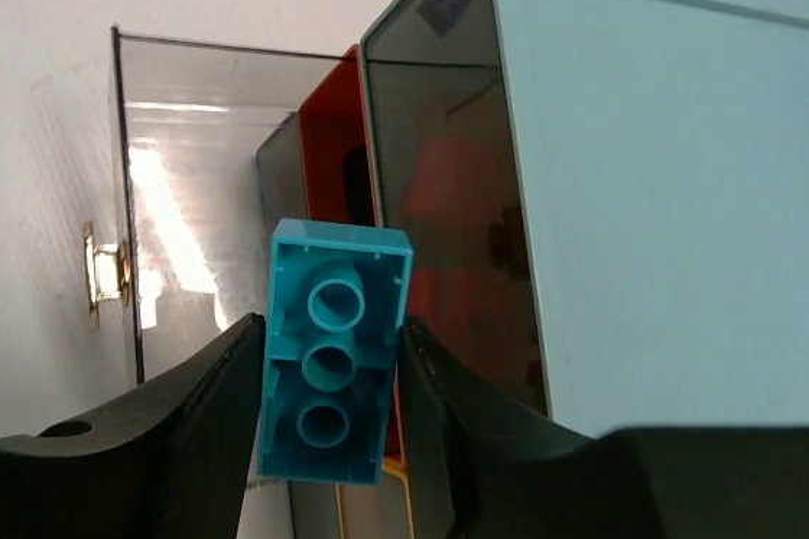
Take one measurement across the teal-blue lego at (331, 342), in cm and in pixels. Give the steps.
Physical size: about 6.4 cm
Opposite edges: (318, 480), (344, 225)
Size in the image = sqrt((344 - 318)^2 + (480 - 225)^2) = 256 px
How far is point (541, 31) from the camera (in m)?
0.153
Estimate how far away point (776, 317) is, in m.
0.186
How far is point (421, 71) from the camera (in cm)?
18.1
